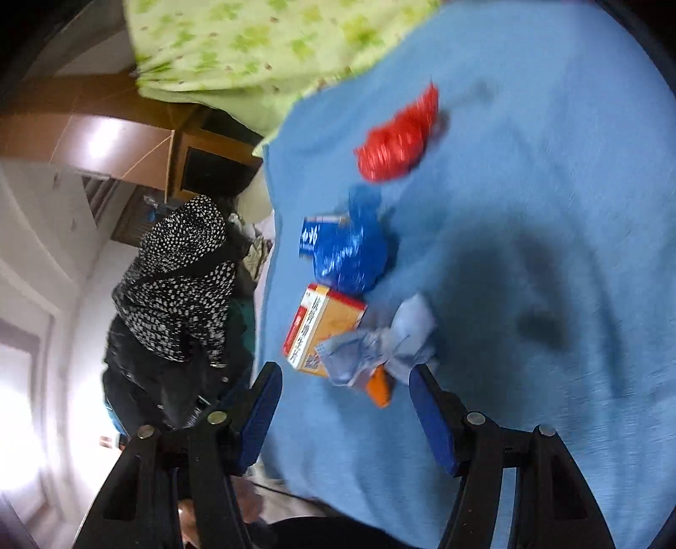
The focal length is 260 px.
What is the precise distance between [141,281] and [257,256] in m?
0.392

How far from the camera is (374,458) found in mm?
192

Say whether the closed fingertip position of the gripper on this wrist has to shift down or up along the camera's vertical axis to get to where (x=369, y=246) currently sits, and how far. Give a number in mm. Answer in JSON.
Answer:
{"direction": "up", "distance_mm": 76}

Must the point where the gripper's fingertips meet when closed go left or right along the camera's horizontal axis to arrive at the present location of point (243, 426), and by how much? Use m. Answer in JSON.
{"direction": "left", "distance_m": 0.033}

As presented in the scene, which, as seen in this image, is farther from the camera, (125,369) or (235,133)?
(235,133)

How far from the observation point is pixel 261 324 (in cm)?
51.4

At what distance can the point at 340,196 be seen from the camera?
34.5 centimetres

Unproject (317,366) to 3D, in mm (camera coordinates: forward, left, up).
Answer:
(241, 23, -65)

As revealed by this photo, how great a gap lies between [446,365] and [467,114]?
212 mm

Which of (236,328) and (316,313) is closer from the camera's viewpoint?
(316,313)

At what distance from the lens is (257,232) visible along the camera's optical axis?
29.55 inches

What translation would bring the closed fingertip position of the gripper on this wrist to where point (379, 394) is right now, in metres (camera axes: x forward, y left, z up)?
(0.055, -0.026, -0.035)

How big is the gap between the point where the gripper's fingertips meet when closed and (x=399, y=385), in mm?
79

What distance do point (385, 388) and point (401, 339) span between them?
4.6 centimetres

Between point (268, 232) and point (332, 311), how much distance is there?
525mm

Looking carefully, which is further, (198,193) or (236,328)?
(198,193)

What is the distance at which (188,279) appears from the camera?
627 millimetres

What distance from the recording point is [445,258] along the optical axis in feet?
0.572

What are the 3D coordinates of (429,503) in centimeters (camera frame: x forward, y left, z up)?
(13.4, -6.2, -14.6)

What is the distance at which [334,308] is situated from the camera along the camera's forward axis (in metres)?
0.239

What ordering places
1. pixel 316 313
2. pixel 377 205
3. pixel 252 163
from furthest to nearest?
1. pixel 252 163
2. pixel 316 313
3. pixel 377 205

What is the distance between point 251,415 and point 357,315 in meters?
0.174

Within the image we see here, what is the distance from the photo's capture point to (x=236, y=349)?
53.8 centimetres

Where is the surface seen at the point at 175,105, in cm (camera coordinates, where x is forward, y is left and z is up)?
(66.4, 67.8, 78.5)

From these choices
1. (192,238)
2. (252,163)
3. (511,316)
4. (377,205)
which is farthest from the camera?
(252,163)

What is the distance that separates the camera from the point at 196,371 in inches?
20.58

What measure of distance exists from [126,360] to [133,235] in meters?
3.821
